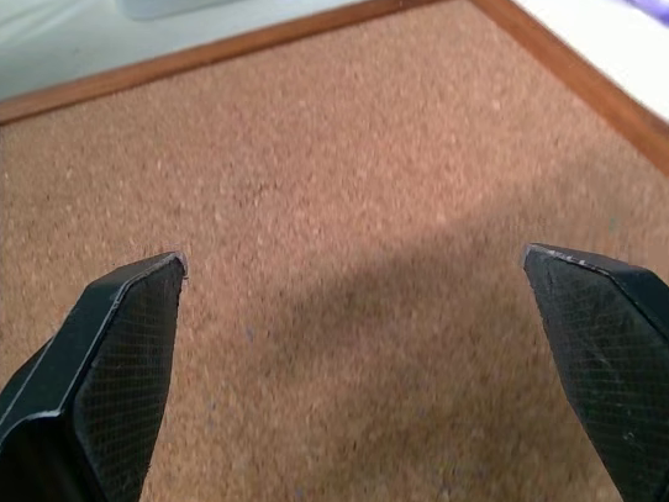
Which is more close to camera, the spot at (263, 133) or the spot at (630, 447)?
the spot at (630, 447)
Estimate the distance between the camera and the spot at (285, 247). (Unit: meters)
0.183 m
How far does the spot at (236, 176) sit from the spot at (630, 447), in meters?
0.168 m
How far from the camera would you say the spot at (236, 176) is, in meters?
0.204 m
